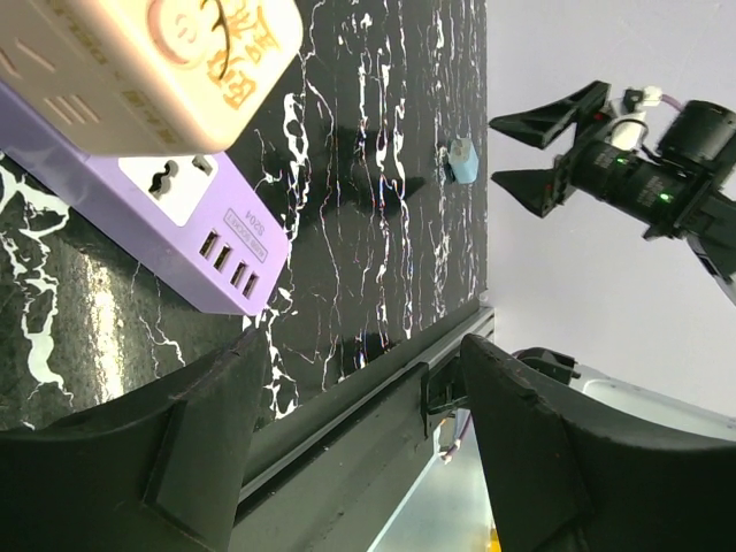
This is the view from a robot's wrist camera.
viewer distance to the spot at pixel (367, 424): 39.2 cm.
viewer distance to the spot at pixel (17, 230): 15.0 cm.
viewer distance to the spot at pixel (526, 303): 82.1 cm.
